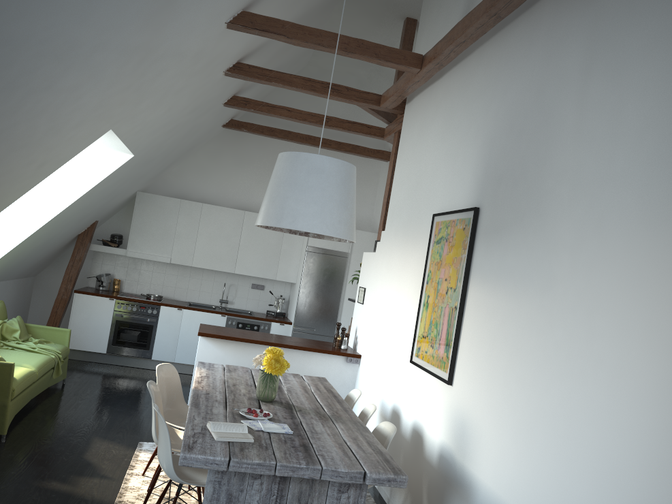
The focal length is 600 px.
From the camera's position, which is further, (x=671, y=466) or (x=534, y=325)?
(x=534, y=325)

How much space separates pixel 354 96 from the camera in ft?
20.4

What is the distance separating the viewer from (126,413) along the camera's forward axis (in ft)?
19.6

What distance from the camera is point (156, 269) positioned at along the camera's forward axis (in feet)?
29.0

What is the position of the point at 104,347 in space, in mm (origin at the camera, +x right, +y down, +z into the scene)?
(-3067, 1259, 7996)

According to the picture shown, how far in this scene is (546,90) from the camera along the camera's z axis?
3.39m

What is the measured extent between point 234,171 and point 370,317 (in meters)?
3.91

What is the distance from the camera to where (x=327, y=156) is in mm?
3890

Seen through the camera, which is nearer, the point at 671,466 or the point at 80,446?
the point at 671,466

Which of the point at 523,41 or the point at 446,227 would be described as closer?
the point at 523,41

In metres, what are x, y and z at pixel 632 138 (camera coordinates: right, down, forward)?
(1.26, -0.48, 2.57)

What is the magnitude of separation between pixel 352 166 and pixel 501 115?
3.34 ft

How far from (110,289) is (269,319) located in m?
2.38

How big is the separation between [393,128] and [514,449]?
4242mm

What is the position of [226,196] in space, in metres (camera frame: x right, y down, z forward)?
(-1.64, -0.83, 9.03)

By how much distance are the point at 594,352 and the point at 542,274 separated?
0.61 metres

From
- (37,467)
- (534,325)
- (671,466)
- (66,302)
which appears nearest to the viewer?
(671,466)

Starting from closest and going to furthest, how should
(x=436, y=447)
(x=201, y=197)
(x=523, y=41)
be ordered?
(x=523, y=41)
(x=436, y=447)
(x=201, y=197)

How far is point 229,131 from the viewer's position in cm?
904

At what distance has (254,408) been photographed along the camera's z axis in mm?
3760

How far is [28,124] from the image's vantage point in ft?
12.2

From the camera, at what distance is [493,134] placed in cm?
399

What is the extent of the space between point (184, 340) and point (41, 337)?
1973 mm
